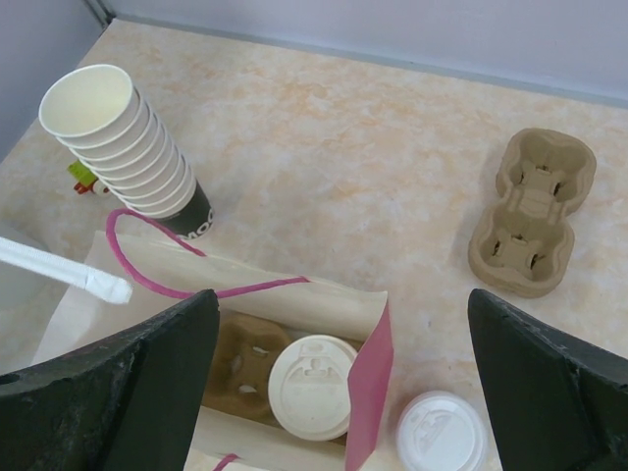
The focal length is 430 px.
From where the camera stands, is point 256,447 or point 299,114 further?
point 299,114

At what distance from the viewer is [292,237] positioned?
0.591 m

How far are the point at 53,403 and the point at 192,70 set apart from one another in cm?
78.5

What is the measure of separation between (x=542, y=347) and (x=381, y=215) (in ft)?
1.638

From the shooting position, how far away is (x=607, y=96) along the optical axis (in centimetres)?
60.6

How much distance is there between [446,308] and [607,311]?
192 mm

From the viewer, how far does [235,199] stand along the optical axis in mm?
633

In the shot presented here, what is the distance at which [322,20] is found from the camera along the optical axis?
2.307ft

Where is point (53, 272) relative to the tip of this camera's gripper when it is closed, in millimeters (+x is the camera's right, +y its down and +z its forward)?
(-146, -2, 86)

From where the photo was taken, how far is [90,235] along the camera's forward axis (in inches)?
25.51

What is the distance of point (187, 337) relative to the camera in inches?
4.77

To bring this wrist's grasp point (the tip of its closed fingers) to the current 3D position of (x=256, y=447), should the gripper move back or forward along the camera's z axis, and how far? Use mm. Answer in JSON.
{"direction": "forward", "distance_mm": 153}

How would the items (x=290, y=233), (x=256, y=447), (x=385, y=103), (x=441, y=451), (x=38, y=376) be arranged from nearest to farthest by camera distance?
(x=38, y=376) → (x=256, y=447) → (x=441, y=451) → (x=290, y=233) → (x=385, y=103)

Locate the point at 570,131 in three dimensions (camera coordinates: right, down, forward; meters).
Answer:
(0.378, -0.153, 0.588)

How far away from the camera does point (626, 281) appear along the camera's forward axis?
0.486 meters

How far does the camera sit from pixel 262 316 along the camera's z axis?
0.492m

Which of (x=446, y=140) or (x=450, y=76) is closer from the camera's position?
(x=446, y=140)

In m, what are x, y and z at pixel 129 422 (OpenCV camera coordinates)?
(-0.038, 0.039, 0.090)

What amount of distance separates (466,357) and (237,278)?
1.015ft

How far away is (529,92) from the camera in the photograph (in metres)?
0.631

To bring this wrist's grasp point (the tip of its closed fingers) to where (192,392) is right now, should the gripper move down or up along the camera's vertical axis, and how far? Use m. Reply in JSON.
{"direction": "down", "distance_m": 0.023}

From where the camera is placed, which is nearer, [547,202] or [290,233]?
[547,202]

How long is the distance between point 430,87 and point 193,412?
0.651 metres

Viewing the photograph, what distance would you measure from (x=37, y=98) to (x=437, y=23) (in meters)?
0.724

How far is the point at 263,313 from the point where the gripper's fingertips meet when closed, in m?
0.340

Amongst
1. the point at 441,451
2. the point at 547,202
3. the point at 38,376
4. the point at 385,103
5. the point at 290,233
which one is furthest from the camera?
the point at 385,103

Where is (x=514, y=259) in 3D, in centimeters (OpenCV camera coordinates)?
(24.1, 2.9, 48.8)
